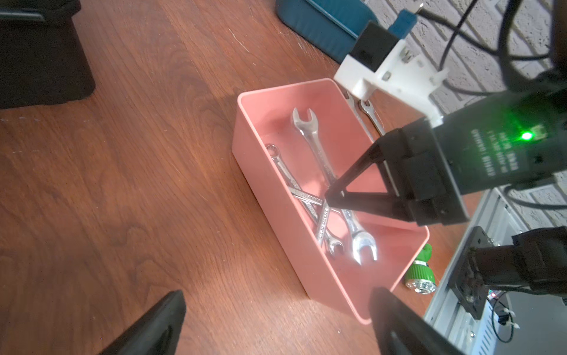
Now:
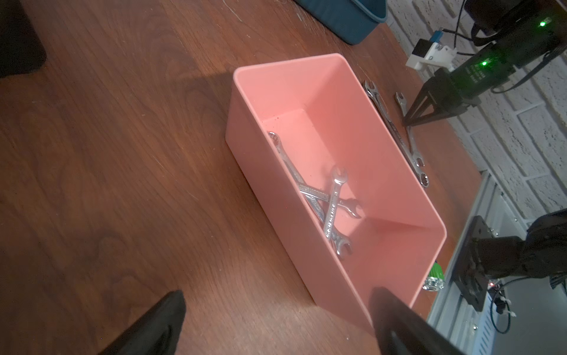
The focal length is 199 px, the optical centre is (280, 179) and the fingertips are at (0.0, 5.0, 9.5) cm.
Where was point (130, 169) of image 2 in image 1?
[154, 173]
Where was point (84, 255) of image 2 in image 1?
[116, 240]
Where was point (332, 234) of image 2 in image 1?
[325, 234]
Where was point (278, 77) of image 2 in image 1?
[275, 99]
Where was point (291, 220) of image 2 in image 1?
[286, 220]
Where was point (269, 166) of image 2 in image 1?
[267, 175]
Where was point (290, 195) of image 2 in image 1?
[284, 200]
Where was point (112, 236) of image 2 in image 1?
[137, 226]
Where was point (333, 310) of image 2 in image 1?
[325, 304]
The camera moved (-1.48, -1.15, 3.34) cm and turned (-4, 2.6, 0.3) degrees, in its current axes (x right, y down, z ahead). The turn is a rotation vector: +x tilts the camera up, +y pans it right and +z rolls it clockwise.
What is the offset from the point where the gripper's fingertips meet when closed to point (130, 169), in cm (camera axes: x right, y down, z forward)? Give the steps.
Same point in image 1: (154, 173)
Lens distortion: small
With the camera's turn undone = (154, 173) rotated by (4, -2.6, -0.3) degrees = (140, 159)
Disparity in x = 140 - 130 = 10 px
Pixels from centre = 140 - 280 = -140 px
Depth = (focal length · move right - pixels from centre · move ahead) / disparity = (199 · (-1.48) - (-140) · 3.34) / 10 = (-294.52 - (-467.6)) / 10 = 173.08 / 10 = 17.3 cm
Right of the camera = (x - centre x) · depth / focal length = (130 - 280) · 17.3 / 199 = -13.0 cm
Down from the camera = (y - centre y) · depth / focal length = (169 - 179) · 17.3 / 199 = -0.9 cm
Offset = (right, down, depth) - fingertips = (-13.0, -0.9, 17.3) - (0.0, 5.0, 9.5) = (-13.0, -5.9, 7.8) cm
If I closed now, would that point be between the fingertips? no
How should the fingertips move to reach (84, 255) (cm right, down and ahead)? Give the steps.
Same point in image 1: (116, 240)
Lens distortion: small
With the camera's turn undone = (116, 240) rotated by (4, -2.6, -0.3) degrees = (104, 228)
Disparity in y = 228 - 255 = -27 px
Pixels from centre = 228 - 179 = 49 px
Depth = (focal length · move down - pixels from centre · move ahead) / disparity = (199 · (-1.15) - 49 · 3.34) / (-27) = (-228.85 - 163.66) / (-27) = -392.51 / (-27) = 14.5 cm
Right of the camera ≈ -14.4 cm
Down from the camera ≈ 5.2 cm
Offset = (right, down, depth) - fingertips = (-14.4, 5.2, 14.5) - (0.0, 5.0, 9.5) = (-14.4, 0.2, 5.0) cm
If I closed now, would that point be between the fingertips? no
